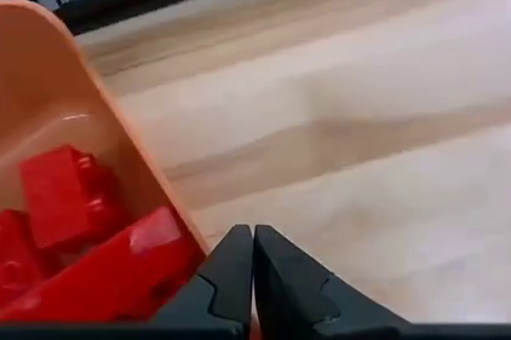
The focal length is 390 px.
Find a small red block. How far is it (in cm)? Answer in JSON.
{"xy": [79, 214], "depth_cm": 13.8}
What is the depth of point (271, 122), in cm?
16.4
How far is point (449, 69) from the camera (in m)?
0.160
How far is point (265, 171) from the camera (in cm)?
16.0
